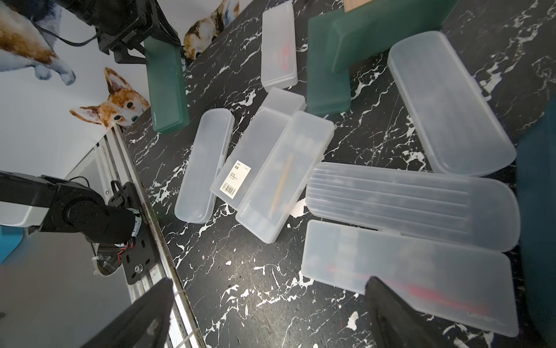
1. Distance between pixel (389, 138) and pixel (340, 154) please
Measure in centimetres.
6.9
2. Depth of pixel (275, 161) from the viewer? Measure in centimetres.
30.7
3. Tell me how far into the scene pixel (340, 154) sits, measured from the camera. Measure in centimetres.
30.0
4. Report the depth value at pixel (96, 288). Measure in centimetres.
37.7
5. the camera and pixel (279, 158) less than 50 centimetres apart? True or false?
True
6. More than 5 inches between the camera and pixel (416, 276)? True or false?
True
